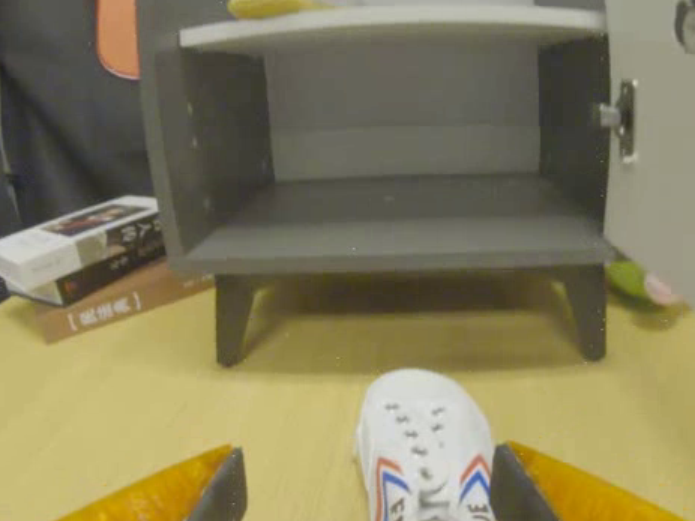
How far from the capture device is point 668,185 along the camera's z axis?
24.6 cm

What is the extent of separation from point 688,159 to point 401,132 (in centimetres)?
40.7

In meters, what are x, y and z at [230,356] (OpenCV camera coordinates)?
(-0.110, 0.103, 0.445)

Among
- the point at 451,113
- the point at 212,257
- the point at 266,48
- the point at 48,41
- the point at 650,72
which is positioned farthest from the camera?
the point at 48,41

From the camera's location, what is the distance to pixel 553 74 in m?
0.48

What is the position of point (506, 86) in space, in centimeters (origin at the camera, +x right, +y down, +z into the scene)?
(19.3, -24.7, 54.8)

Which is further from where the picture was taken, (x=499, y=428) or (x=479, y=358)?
(x=479, y=358)

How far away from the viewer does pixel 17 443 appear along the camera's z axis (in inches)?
13.12

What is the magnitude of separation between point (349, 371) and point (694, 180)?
32.9 cm

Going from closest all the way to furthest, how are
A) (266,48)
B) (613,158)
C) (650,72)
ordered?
1. (650,72)
2. (613,158)
3. (266,48)

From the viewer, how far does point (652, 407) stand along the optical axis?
32.9 centimetres

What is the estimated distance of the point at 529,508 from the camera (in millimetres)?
108

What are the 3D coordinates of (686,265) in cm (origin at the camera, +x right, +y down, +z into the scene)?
(19.4, 0.1, 23.4)

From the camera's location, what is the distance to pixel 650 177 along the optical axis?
10.55 inches

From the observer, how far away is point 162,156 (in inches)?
14.05

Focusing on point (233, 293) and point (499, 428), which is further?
point (233, 293)

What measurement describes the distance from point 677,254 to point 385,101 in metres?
0.43

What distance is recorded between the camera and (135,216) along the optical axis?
586mm

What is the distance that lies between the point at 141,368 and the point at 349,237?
259 millimetres

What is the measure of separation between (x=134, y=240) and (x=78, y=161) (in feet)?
1.52

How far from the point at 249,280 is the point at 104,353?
0.21 meters

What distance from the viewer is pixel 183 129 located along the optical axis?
0.38 meters

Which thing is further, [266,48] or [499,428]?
[266,48]
